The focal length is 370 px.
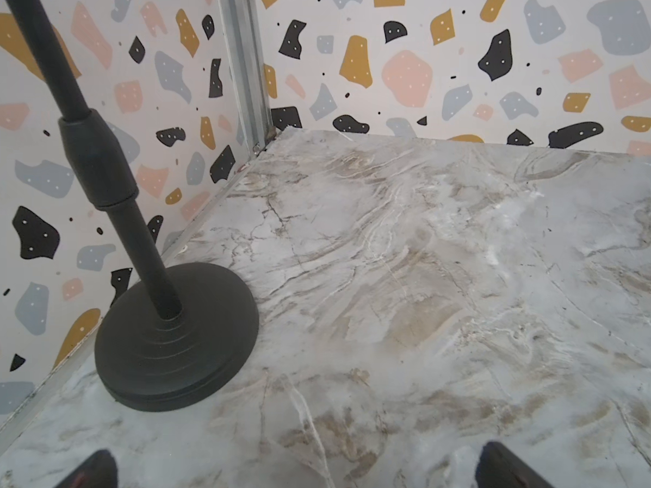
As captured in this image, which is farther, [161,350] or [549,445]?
[161,350]

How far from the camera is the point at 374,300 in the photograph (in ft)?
0.903

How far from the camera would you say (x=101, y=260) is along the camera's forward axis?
0.325m

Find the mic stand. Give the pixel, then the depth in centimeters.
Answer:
(176, 337), 23.3 centimeters

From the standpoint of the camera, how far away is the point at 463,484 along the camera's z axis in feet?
0.605

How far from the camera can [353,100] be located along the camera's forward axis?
483mm

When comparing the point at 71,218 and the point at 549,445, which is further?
the point at 71,218

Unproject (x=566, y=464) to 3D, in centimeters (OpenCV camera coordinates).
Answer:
(12.1, 10.5, 19.1)

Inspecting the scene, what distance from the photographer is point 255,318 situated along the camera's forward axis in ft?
0.845

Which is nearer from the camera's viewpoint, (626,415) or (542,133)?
(626,415)

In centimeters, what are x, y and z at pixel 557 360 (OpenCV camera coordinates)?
(14.2, 6.8, 23.5)

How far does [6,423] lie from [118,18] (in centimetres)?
32.8

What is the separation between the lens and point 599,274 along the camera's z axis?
28.7 cm

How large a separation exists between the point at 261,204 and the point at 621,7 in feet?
1.216

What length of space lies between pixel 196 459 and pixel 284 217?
0.215 meters

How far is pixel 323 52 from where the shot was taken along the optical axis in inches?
18.03

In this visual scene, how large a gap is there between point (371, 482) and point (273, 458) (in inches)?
2.08

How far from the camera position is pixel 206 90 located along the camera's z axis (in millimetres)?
433
